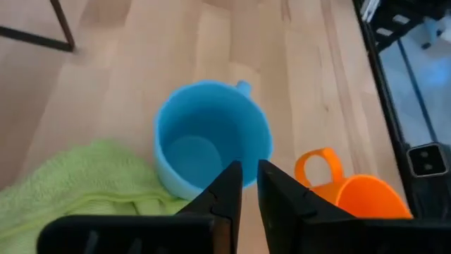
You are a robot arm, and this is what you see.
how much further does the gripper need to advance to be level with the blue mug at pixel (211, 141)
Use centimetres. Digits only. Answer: 13.5
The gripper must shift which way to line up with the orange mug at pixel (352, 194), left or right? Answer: right
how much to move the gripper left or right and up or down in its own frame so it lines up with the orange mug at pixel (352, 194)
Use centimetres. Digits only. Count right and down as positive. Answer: [11.3, 8.1]
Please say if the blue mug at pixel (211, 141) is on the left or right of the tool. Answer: left
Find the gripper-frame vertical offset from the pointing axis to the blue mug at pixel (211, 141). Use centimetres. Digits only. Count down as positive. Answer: 4.3
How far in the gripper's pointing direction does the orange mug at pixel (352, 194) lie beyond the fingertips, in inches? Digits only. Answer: 3.6
